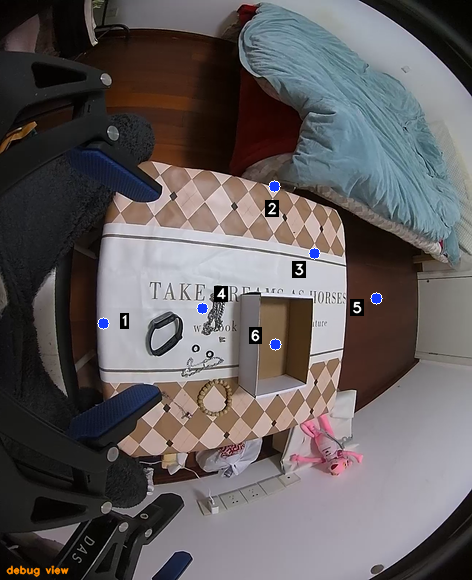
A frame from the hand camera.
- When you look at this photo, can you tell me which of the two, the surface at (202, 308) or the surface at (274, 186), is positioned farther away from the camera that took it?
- Of the surface at (202, 308) and the surface at (274, 186), the more remote from the camera is the surface at (274, 186).
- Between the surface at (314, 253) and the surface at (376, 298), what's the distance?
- The distance from the surface at (314, 253) to the surface at (376, 298) is 122.5 cm.
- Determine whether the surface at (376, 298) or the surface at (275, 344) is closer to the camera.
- The surface at (376, 298) and the surface at (275, 344) differ in depth, and the closer of them is the surface at (275, 344).
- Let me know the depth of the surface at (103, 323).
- Along the camera's viewing axis, the surface at (103, 323) is 32.6 cm out.
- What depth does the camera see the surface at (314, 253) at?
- The distance between the lens and the surface at (314, 253) is 49.6 cm.
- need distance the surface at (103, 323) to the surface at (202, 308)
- A straight line from the surface at (103, 323) to the surface at (202, 308) would be 17.4 cm long.
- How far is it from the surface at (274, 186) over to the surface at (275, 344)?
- The Euclidean distance from the surface at (274, 186) to the surface at (275, 344) measures 40.8 cm.
